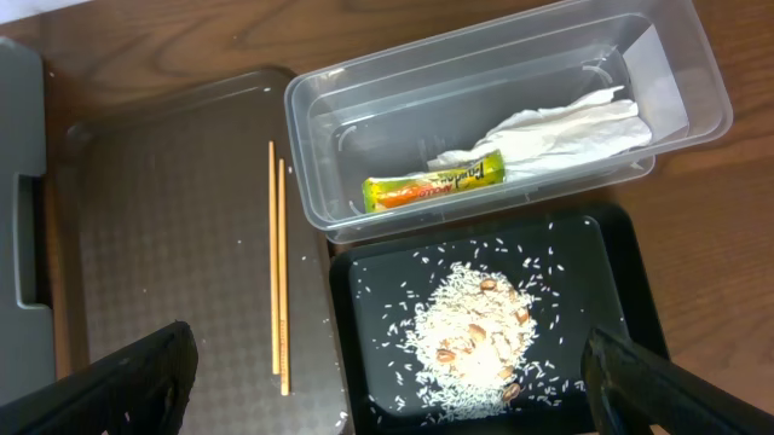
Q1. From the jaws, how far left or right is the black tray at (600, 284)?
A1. right 199 millimetres

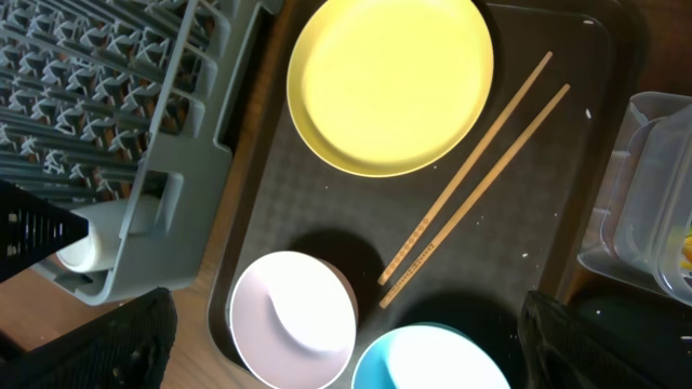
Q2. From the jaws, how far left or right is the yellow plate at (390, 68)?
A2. right 43 millimetres

